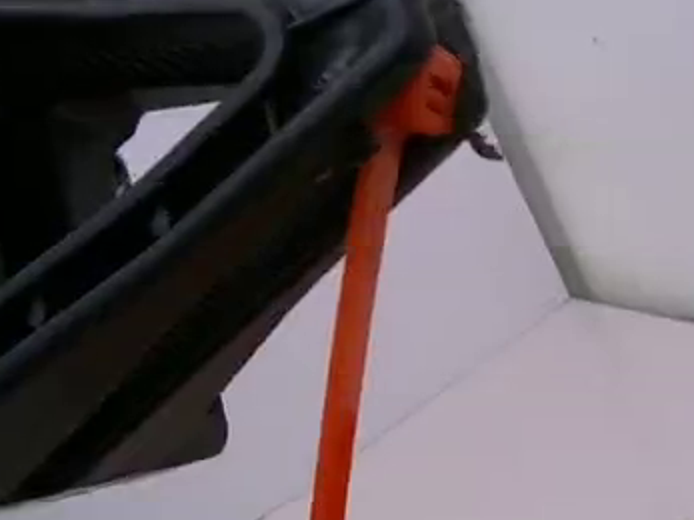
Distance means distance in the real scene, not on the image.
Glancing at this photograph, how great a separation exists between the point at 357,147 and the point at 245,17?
1.6cm

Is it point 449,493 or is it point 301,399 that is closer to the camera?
point 449,493

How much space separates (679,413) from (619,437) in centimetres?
5.1

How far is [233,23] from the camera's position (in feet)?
0.258

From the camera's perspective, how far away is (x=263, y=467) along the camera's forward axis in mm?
786

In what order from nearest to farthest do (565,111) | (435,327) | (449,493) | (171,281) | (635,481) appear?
(171,281)
(635,481)
(449,493)
(565,111)
(435,327)

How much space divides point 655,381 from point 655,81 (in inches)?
9.99

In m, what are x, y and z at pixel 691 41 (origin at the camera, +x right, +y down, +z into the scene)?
(0.258, -0.166, 0.574)

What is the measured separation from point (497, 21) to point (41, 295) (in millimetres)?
775

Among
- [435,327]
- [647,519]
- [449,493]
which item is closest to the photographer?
[647,519]

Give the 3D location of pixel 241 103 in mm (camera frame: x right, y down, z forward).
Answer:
(-9, -14, 73)

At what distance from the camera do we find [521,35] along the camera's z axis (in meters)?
0.766

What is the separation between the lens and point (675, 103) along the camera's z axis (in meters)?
0.620

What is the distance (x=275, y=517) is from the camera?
0.777m

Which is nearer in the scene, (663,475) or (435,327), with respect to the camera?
(663,475)

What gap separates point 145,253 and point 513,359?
0.785m

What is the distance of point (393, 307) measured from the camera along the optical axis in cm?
81.9

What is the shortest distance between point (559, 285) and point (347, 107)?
843mm

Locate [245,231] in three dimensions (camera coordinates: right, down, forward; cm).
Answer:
(-0.9, -0.3, 7.6)

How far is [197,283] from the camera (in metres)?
0.079

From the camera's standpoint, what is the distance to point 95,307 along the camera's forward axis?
0.074 metres

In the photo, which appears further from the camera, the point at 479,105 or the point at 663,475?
the point at 663,475

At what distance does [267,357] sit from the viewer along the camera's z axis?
0.782 m
